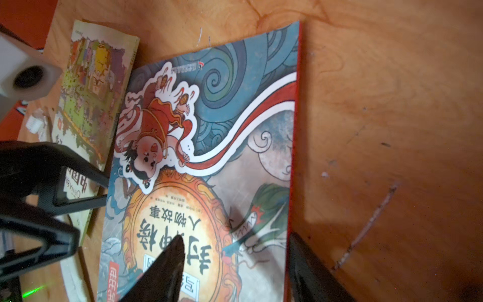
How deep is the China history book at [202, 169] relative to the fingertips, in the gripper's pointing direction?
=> Around 4.2 centimetres
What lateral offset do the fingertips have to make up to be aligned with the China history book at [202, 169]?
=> 2.3 centimetres left
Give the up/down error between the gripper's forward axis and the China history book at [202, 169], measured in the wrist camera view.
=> 1.8 centimetres up
